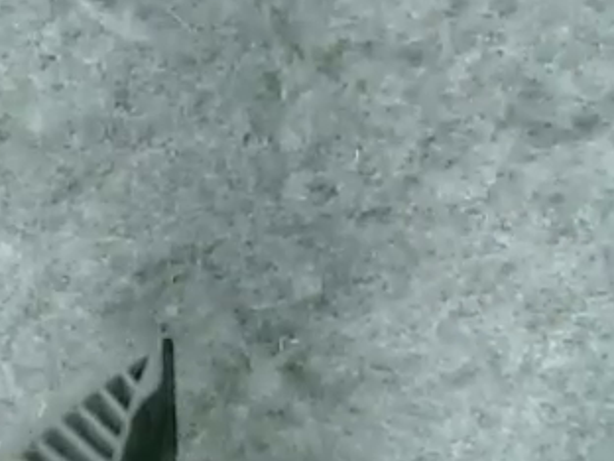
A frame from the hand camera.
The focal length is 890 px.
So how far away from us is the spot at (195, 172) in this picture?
Approx. 169mm

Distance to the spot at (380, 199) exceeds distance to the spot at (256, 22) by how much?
Approx. 24mm

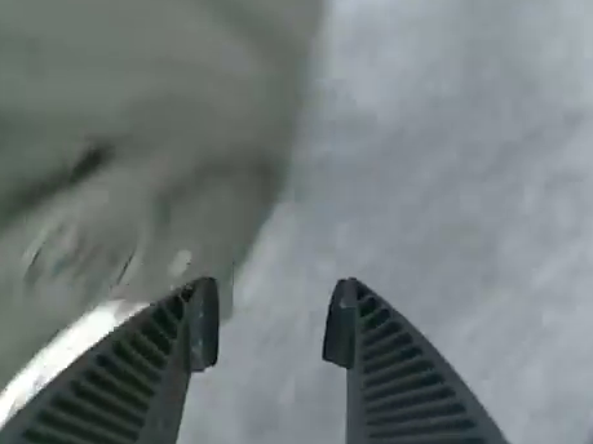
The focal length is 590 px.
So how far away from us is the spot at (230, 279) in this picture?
Approx. 175mm

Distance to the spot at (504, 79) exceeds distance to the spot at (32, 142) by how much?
Approx. 25mm

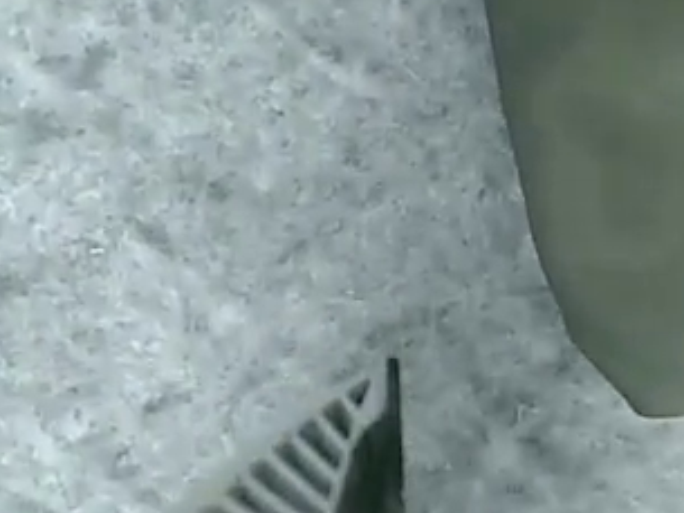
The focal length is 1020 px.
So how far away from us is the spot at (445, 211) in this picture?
Approx. 184mm

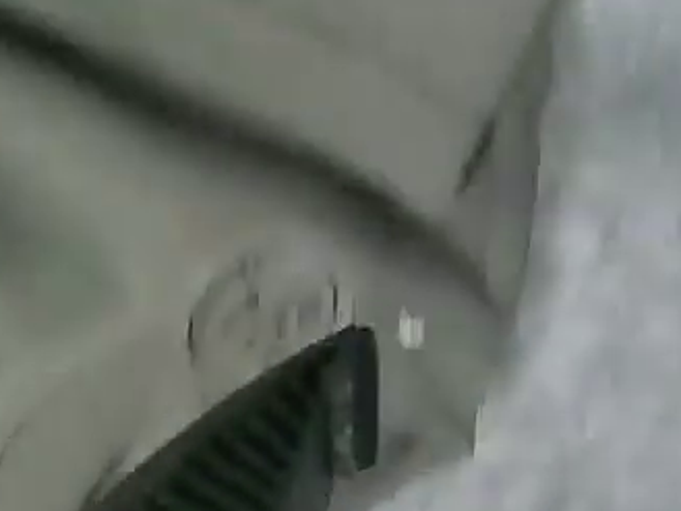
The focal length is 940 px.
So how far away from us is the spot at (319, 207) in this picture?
Approx. 170mm

